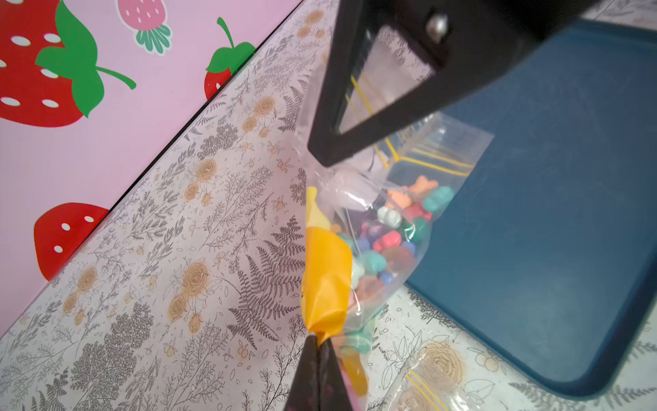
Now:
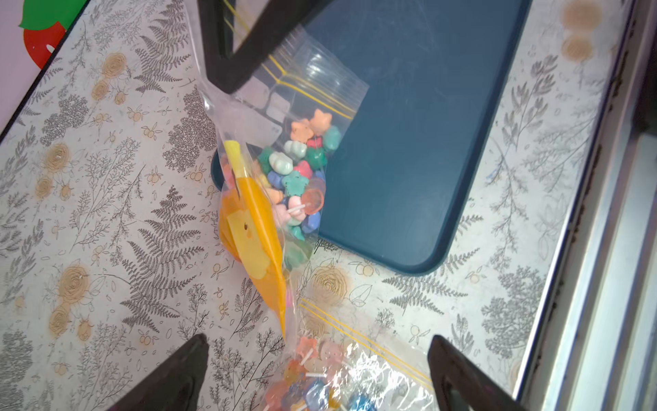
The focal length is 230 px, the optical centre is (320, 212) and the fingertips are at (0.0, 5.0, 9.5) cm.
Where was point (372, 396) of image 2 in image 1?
out of view
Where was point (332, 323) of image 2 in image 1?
[439, 409]
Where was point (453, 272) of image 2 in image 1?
[613, 407]
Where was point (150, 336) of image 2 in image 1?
[248, 350]
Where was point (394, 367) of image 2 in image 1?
out of view
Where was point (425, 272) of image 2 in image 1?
[573, 396]
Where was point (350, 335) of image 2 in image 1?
out of view
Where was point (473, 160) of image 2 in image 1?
[652, 277]
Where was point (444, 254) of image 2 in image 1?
[607, 383]
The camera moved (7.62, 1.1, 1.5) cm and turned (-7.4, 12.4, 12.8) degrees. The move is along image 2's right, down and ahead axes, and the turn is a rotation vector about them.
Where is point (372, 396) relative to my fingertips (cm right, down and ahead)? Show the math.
Same point in image 1: out of view, so can't triangulate
Depth by eye ≈ 20.6 cm
Right of the camera ≈ 4.7 cm
Down from the camera ≈ 15.4 cm
From the fingertips = (right, down, depth) - fingertips = (4.7, 15.4, 20.6) - (0.0, 5.0, 9.5) = (4.7, 10.4, 11.1) cm
If I closed now, would that point be between the fingertips? no
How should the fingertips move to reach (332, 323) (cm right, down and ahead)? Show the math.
Same point in image 1: (439, 409)
Lens distortion: small
Without the rotation = (439, 409) rotated by (7.4, -12.4, -12.8) degrees = (405, 328)
Shift in x = 405 - 332 = 73 px
Pixels from centre = 405 - 320 = 85 px
Depth = (focal length * move right - pixels from centre * move ahead) / shift = (230 * 7.62 - 85 * 1.5) / 73 = (1752.6 - 127.5) / 73 = 1625.1 / 73 = 22.3 cm
Right of the camera ≈ 1.1 cm
Down from the camera ≈ 10.0 cm
From the fingertips = (right, down, depth) - fingertips = (1.1, 10.0, 22.3) - (0.0, 5.0, 9.5) = (1.1, 5.0, 12.8) cm
If I closed now, would that point be between the fingertips? no
